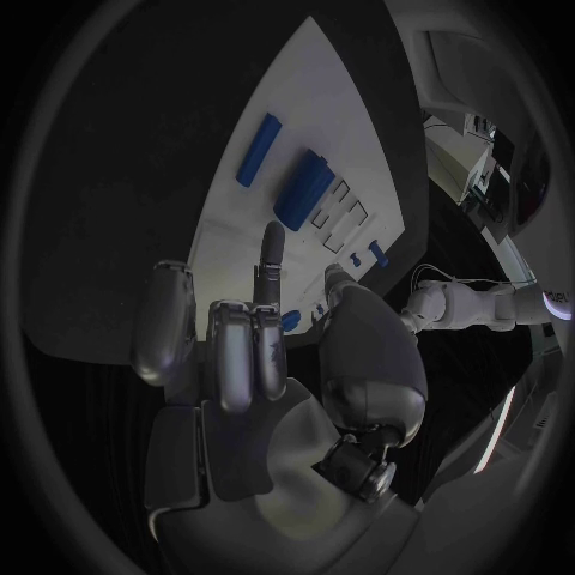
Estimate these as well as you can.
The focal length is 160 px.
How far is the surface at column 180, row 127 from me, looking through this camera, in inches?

Roughly 3.2 in

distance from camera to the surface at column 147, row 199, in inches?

Roughly 4.0 in

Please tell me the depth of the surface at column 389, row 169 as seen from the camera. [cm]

Roughly 18.1 cm

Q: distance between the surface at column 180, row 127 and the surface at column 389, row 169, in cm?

Roughly 25.5 cm

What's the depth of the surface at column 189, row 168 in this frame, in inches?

Roughly 4.1 in

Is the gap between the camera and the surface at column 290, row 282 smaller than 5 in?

No

